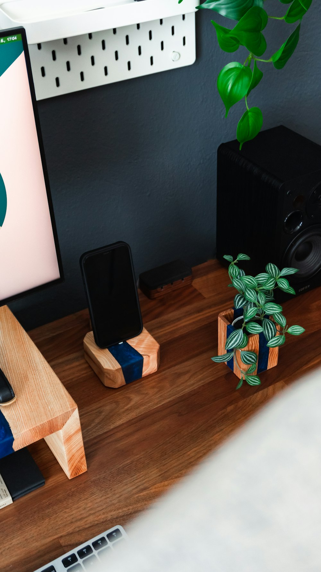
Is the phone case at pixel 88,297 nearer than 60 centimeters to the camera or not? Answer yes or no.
No.
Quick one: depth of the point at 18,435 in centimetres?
Roughly 98 centimeters.
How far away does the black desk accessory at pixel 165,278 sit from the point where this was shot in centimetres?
133 centimeters.
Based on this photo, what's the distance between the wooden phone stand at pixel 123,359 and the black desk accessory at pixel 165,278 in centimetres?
Straight line: 22 centimeters.
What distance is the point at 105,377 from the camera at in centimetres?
It's 115 centimeters away.
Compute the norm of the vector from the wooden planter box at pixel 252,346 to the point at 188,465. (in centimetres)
The distance is about 19 centimeters.
